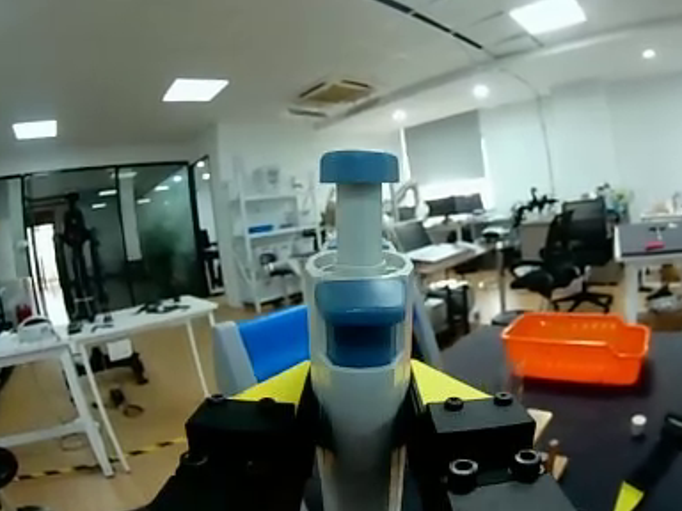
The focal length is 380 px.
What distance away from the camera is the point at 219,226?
16.846 ft

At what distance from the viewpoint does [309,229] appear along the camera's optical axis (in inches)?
209.99

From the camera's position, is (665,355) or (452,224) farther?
(452,224)

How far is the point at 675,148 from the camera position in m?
3.236

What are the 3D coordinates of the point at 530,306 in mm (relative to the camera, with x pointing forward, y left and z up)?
(3183, -1745, -499)

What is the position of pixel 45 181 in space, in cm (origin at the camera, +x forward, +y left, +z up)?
(427.4, 443.2, 97.7)

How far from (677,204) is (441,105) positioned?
353.9cm

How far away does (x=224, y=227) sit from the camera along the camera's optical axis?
5035 millimetres

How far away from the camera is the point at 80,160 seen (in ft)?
15.048

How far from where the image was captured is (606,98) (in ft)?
12.493

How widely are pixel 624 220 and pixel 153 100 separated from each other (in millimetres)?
5634

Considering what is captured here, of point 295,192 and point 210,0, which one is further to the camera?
point 295,192

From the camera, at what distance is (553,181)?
4670 millimetres

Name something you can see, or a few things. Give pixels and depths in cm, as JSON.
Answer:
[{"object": "pipette", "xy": [359, 382], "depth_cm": 8.0}]

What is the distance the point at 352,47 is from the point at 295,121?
236.4 centimetres

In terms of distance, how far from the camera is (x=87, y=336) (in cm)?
137.9

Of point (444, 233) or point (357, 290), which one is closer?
point (357, 290)

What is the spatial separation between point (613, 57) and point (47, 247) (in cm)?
783.6
